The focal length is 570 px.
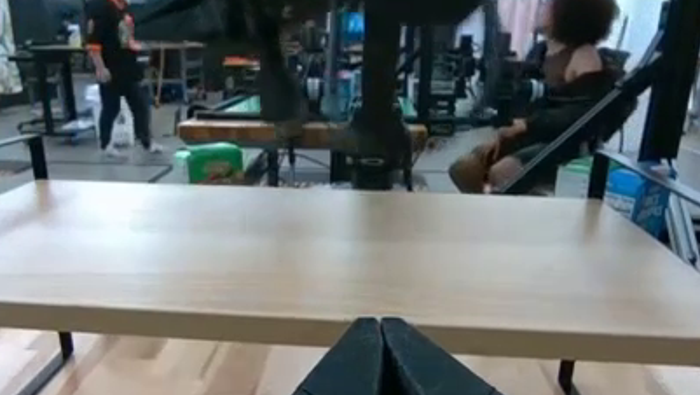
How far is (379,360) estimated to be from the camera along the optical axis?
0.272 feet

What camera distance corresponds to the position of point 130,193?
0.39 metres

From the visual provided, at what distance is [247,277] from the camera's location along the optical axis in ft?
0.83

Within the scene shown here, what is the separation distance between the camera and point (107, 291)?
235 millimetres

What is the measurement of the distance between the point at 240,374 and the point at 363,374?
387 millimetres

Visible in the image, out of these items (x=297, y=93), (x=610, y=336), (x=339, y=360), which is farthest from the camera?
(x=297, y=93)

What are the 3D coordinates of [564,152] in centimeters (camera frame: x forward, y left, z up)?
(76.1, -28.3, 5.8)

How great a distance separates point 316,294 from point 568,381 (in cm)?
28.6

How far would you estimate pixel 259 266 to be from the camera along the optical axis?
0.873ft

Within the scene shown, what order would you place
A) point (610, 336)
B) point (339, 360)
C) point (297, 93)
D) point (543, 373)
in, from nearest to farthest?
1. point (339, 360)
2. point (610, 336)
3. point (297, 93)
4. point (543, 373)

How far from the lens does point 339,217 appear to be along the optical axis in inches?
13.65

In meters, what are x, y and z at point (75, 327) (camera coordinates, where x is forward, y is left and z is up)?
(0.223, 0.112, -0.053)

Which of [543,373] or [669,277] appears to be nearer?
[669,277]

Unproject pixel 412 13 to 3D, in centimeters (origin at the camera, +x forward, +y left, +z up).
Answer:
(29.0, -3.1, 9.1)

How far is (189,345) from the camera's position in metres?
0.48

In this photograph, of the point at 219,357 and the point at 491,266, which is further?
the point at 219,357

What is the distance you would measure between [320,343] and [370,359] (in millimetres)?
141

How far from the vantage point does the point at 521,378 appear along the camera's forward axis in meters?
0.44

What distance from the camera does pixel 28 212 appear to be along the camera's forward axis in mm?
341

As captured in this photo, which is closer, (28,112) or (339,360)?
(339,360)

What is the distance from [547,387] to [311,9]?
1.058 ft

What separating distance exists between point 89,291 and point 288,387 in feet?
0.74
